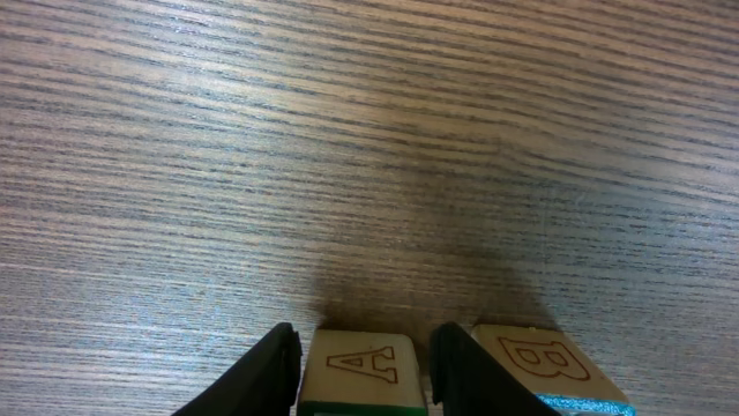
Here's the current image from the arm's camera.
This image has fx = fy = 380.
Input: Depth of the cube at (360, 377) from the viewer in centimetres?
Output: 8.8 cm.
